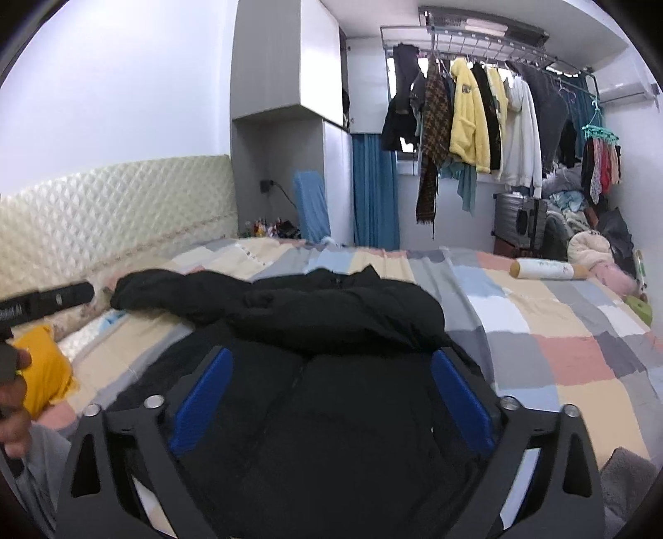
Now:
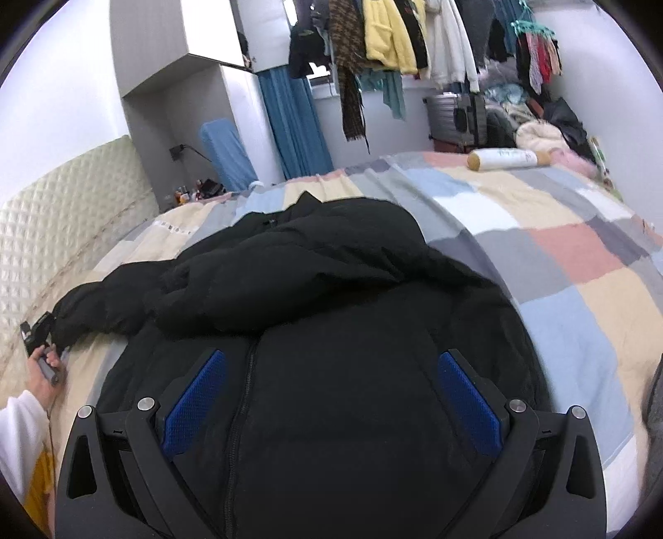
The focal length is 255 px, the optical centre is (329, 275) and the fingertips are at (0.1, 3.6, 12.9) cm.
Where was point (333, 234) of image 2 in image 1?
[381, 305]
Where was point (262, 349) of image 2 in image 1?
[310, 366]
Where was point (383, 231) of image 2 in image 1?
[416, 314]
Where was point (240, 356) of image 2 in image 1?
[291, 366]
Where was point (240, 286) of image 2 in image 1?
[311, 322]
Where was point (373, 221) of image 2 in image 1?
[412, 305]
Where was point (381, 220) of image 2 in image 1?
[418, 305]
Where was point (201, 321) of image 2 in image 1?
[276, 334]
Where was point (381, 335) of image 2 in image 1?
[392, 380]
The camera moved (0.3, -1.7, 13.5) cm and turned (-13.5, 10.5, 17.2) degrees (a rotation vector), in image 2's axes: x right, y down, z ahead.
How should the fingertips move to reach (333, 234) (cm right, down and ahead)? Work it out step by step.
Same point in image 1: (381, 305)
Lens distortion: small
Corrected for the turn = (381, 305) rotated by (13.5, -10.5, -17.2) degrees = (332, 236)
Disparity in y = 236 - 234 = 2 px, too small to triangulate
Estimated depth: about 28.9 cm
Right of the camera = (x - centre x) * depth / focal length = (333 - 329) * 28.9 / 255 = 0.5 cm
Down from the camera = (y - centre y) * depth / focal length = (234 - 275) * 28.9 / 255 = -4.6 cm
From the fingertips = (right, down, depth) - fingertips = (0.5, -4.6, 28.9) - (0.1, 3.6, 12.9) = (0.4, -8.2, 16.0) cm
Between the fingers? no
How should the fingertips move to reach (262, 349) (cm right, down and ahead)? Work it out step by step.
Same point in image 1: (310, 366)
Lens distortion: small
Corrected for the turn = (310, 366) rotated by (13.5, -10.5, -17.2) degrees = (283, 313)
Disparity in y = 313 - 349 = -36 px
Pixels from centre = 313 - 275 = 38 px
Depth = (focal length * move down - pixels from centre * move ahead) / disparity = (255 * (-1.7) - 38 * 13.5) / (-36) = (-433.5 - 513) / (-36) = -946.5 / (-36) = 26.3 cm
Right of the camera: about -7.3 cm
Down from the camera: about 8.0 cm
From the fingertips = (right, down, depth) - fingertips = (-7.3, 8.0, 26.3) - (0.1, 3.6, 12.9) = (-7.4, 4.4, 13.4) cm
Between the fingers? no
